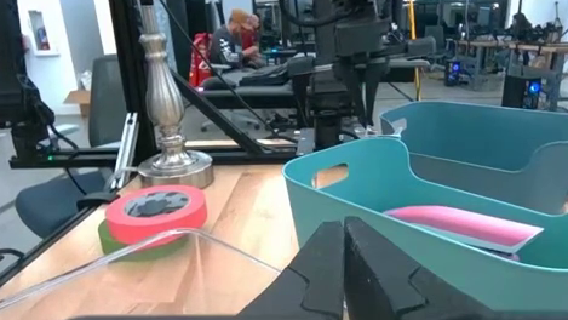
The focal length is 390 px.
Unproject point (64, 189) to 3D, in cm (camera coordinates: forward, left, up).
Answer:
(173.6, 94.1, -12.9)

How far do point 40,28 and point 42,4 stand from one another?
29.6 centimetres

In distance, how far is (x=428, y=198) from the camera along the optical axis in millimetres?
444

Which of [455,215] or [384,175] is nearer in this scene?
[455,215]

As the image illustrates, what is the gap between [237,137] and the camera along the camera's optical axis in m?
0.775

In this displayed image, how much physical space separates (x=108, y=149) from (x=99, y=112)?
49.58 inches

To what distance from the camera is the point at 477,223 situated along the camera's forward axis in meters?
0.350

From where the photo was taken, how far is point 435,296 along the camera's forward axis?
0.201 feet

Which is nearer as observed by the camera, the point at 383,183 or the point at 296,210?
the point at 296,210

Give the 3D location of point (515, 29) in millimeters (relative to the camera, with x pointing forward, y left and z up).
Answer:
(4688, -2866, 1612)

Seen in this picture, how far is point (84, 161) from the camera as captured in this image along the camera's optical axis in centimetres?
80.9

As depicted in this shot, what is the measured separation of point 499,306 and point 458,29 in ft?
18.696

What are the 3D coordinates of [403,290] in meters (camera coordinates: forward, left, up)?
(0.064, -0.020, -0.022)

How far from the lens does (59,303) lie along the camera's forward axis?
0.396m

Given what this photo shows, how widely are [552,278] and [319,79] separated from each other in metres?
0.546

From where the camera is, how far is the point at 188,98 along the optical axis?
29.30 inches

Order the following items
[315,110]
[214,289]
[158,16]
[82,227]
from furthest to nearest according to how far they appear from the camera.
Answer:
[315,110] > [158,16] > [82,227] > [214,289]

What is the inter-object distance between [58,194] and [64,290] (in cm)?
146.9

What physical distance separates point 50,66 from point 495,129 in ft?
18.890

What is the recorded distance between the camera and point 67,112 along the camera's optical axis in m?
5.381

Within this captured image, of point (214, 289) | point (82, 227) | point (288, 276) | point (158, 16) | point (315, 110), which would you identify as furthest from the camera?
point (315, 110)

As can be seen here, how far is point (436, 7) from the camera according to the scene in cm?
514.0

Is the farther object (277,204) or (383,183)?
(277,204)
